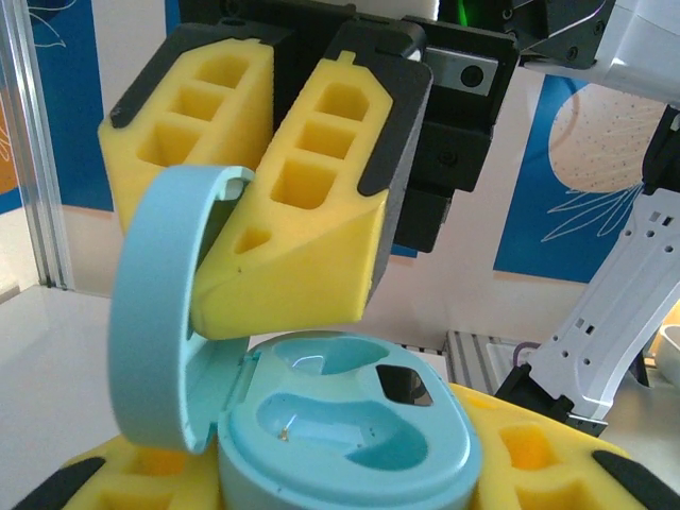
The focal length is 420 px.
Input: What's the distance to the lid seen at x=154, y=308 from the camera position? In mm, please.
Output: 53 mm
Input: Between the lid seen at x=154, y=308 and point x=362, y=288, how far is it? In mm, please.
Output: 38 mm
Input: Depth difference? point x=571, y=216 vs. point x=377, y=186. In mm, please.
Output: 554 mm
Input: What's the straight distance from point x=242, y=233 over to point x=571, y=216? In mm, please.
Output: 670 mm
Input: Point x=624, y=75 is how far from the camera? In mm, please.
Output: 226 mm
